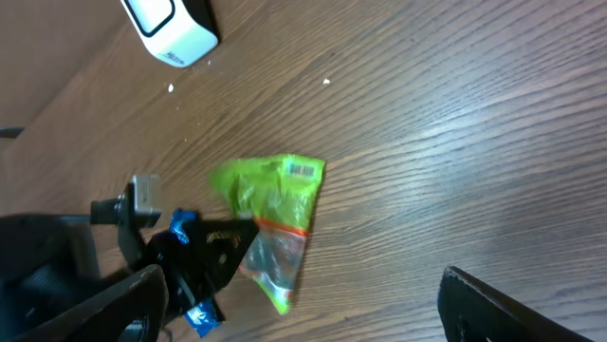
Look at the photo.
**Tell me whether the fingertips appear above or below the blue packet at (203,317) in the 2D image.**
Above.

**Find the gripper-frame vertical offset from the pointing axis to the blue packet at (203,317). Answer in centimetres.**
Down 30.3 centimetres.

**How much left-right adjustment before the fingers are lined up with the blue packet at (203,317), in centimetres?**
Left 14.1 centimetres.

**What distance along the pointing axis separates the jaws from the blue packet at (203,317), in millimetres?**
237 millimetres.

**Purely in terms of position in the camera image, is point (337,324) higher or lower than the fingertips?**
Lower.

